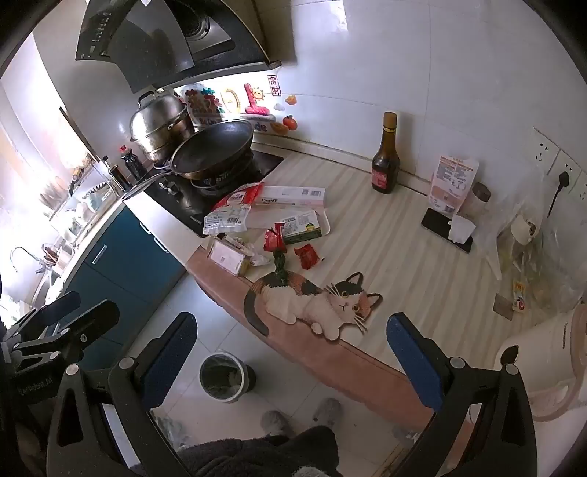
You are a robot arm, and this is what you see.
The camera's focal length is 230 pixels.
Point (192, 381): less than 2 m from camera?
Yes.
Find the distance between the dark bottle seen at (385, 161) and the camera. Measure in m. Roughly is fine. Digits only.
0.53
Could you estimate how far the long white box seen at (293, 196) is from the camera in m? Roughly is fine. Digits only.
0.62
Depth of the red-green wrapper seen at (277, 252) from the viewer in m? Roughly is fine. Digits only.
0.55
